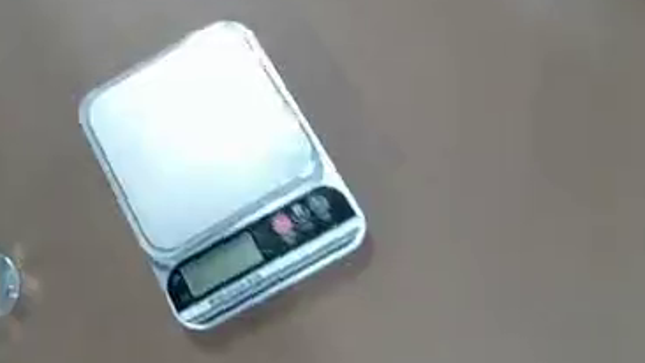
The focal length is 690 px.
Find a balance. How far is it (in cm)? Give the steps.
Location: (237, 203)
Edges: (152, 60), (283, 290)
Size in pixels = √((283 − 152)² + (290 − 60)²) = 265 px
True size ≈ 19.8 cm
Depth = focal length × true size ÷ size in pixels = 690 × 19.8 ÷ 265 = 51.6 cm
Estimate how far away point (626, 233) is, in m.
0.453
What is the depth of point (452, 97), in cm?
51.0
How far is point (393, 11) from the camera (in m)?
0.545
